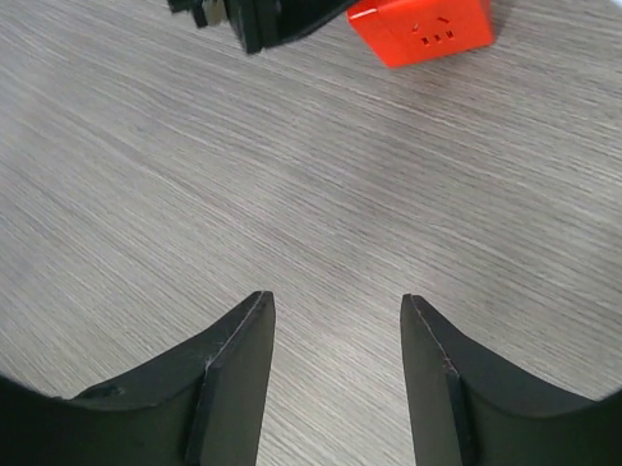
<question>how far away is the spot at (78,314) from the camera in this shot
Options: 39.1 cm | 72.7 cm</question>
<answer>39.1 cm</answer>
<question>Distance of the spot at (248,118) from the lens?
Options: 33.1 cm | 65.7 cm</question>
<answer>33.1 cm</answer>
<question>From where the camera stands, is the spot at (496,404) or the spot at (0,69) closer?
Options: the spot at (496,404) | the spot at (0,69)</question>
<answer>the spot at (496,404)</answer>
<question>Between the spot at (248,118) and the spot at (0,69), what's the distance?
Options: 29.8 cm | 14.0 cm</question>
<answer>29.8 cm</answer>
